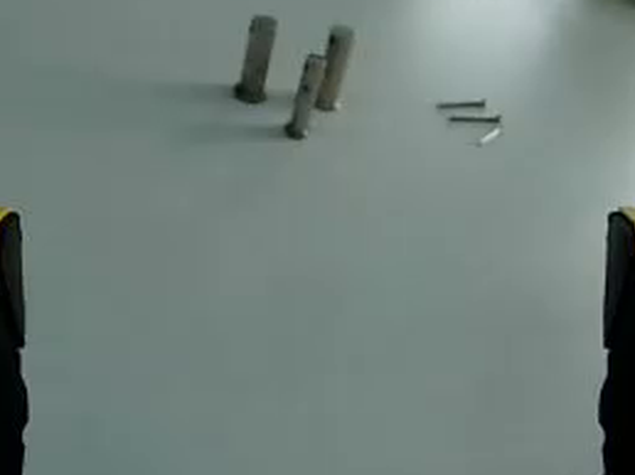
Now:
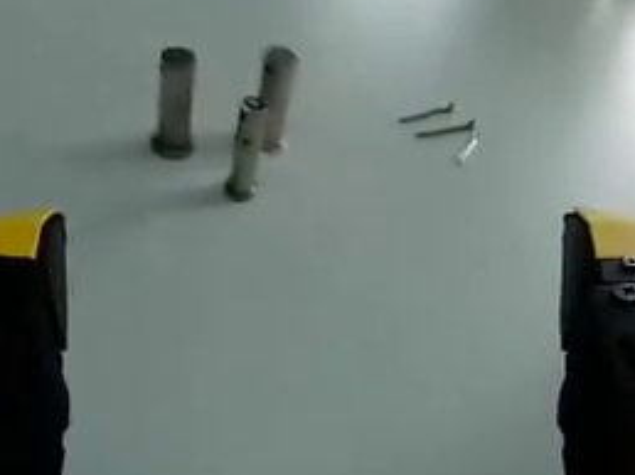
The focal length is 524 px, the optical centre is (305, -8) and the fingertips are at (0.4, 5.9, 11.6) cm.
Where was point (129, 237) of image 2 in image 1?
[200, 157]
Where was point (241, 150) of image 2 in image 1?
[300, 98]
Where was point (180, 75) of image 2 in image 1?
[264, 37]
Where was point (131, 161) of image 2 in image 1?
[213, 101]
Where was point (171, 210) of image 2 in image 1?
[239, 139]
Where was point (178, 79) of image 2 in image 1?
[262, 40]
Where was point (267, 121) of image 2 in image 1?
[324, 80]
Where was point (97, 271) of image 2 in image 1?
[166, 183]
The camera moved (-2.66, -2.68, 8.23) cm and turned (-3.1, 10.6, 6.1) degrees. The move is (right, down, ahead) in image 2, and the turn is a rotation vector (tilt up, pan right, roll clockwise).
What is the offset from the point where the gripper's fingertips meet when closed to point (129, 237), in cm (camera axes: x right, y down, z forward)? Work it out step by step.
Same point in image 1: (200, 157)
Lens distortion: too large to triangulate
Depth ≈ 22.8 cm
Right of the camera ≈ -8.7 cm
Down from the camera ≈ 12.1 cm
From the fingertips = (right, down, depth) − fingertips = (-8.7, 12.1, 22.8) − (0.4, 5.9, 11.6) = (-9.1, 6.2, 11.2) cm
Is that point where the fingertips would close? no
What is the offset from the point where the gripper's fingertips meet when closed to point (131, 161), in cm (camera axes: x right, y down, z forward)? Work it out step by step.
Same point in image 1: (213, 101)
Lens distortion: too large to triangulate
Depth ≈ 27.6 cm
Right of the camera ≈ -9.9 cm
Down from the camera ≈ 9.6 cm
From the fingertips = (right, down, depth) − fingertips = (-9.9, 9.6, 27.6) − (0.4, 5.9, 11.6) = (-10.3, 3.7, 16.0) cm
Is that point where the fingertips would close? no
